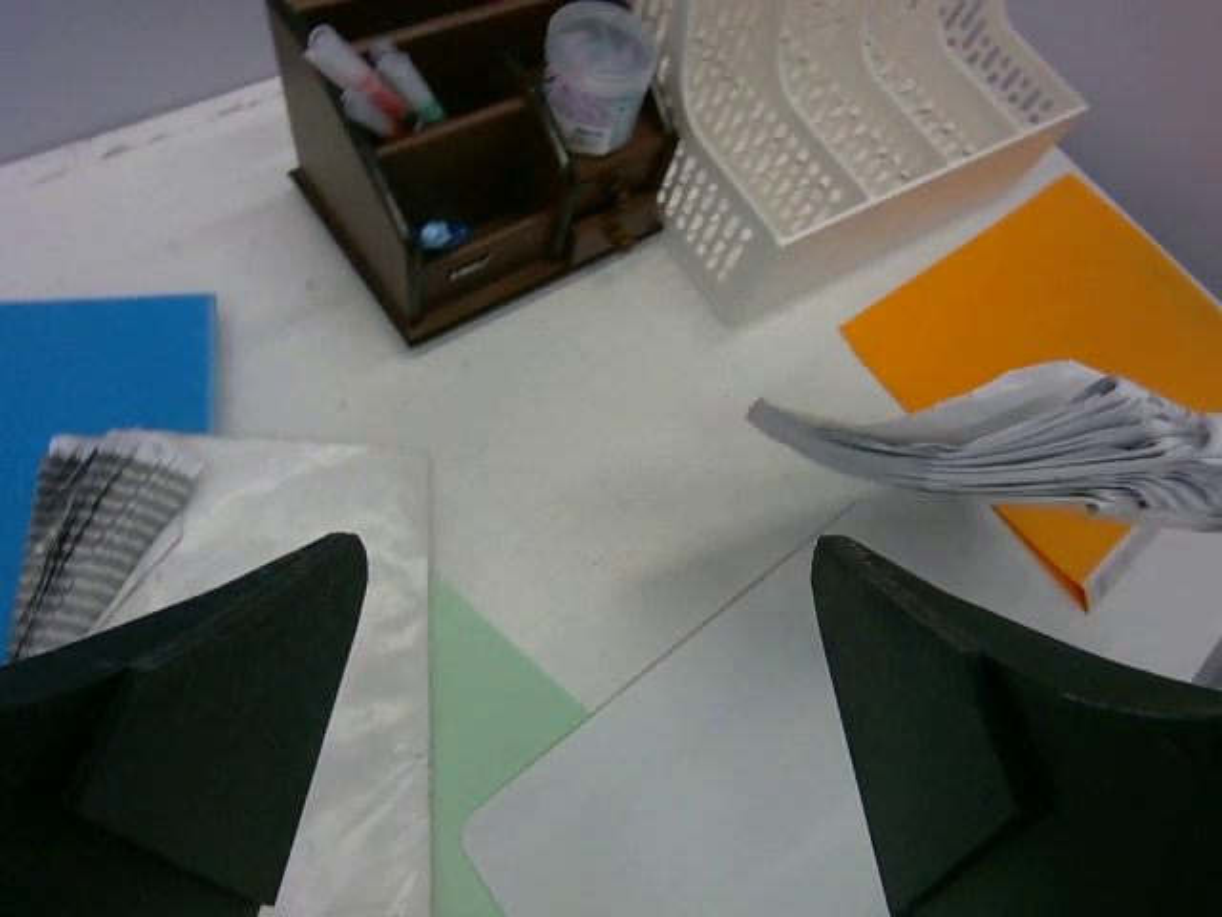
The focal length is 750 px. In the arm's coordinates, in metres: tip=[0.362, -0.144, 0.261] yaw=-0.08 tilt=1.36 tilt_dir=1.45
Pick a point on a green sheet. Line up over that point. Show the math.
Green sheet: at (499, 711)
Where the gripper would land: (500, 727)
Error right in the picture ≈ -0.002 m
Error up in the picture ≈ 0.008 m
Picture right, in the arm's axes = (cos(yaw), sin(yaw)) = (cos(-0.08), sin(-0.08)) = (0.997, -0.080)
Picture up, in the arm's axes = (-sin(yaw), cos(yaw)) = (0.080, 0.997)
Move = error right × picture right + error up × picture up = -0.002 × (0.997, -0.080) + 0.008 × (0.080, 0.997) = (-0.001, 0.008) m
Goal = tip + move = (0.362, -0.144) + (-0.001, 0.008) = (0.361, -0.136) m
Distance to move = √((-0.001)² + 0.008²) = 0.008 m
Lined up before moving (within 0.02 m)? 0.008 < 0.02, so yes
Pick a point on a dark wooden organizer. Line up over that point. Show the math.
Dark wooden organizer: at (545, 209)
Where the gripper would land: (500, 727)
Error right in the picture ≈ 0.002 m
Error up in the picture ≈ 0.284 m
Picture right, in the arm's axes = (cos(yaw), sin(yaw)) = (cos(-0.08), sin(-0.08)) = (0.997, -0.080)
Picture up, in the arm's axes = (-sin(yaw), cos(yaw)) = (0.080, 0.997)
Move = error right × picture right + error up × picture up = 0.002 × (0.997, -0.080) + 0.284 × (0.080, 0.997) = (0.025, 0.283) m
Goal = tip + move = (0.362, -0.144) + (0.025, 0.283) = (0.387, 0.139) m
Distance to move = √(0.025² + 0.283²) = 0.284 m
Lined up before moving (within 0.02 m)? 0.284 ≥ 0.02, so no
